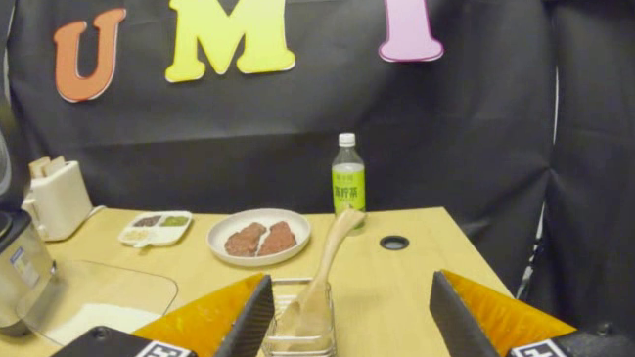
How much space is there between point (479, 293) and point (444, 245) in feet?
1.456

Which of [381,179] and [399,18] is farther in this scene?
[381,179]

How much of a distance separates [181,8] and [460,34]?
2.425ft

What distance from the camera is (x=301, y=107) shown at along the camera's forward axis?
0.737 m

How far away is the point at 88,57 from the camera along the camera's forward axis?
2.259 ft

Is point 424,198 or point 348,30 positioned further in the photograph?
point 424,198

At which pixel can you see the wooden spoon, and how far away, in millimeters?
[329,264], 309 millimeters

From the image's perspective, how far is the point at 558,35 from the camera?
1.916 ft

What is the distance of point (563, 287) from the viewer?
0.676m

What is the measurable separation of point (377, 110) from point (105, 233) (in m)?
0.729

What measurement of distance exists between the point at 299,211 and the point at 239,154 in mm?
227

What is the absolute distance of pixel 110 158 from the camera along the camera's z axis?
2.540 feet

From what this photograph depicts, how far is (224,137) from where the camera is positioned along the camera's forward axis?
75.8 centimetres

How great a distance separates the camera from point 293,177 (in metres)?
0.789

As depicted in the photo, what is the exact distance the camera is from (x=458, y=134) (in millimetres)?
754

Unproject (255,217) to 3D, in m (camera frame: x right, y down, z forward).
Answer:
(-0.130, 0.094, 0.658)

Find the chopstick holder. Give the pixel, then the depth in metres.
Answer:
(299, 341), 0.266 metres

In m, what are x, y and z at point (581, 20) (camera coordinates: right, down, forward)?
(0.658, -0.438, 0.483)

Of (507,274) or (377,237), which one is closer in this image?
(377,237)
